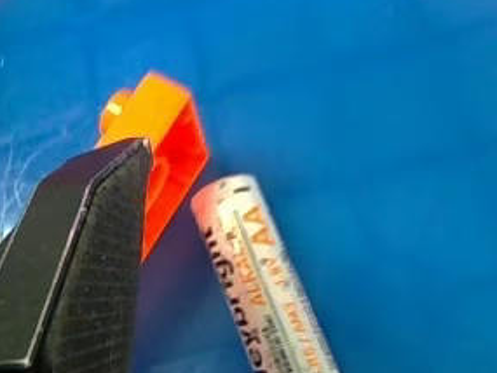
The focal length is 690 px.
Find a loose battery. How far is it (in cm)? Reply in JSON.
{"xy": [271, 309], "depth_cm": 12.3}
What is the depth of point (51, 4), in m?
0.167
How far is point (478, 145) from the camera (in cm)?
14.4
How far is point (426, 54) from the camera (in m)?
0.155
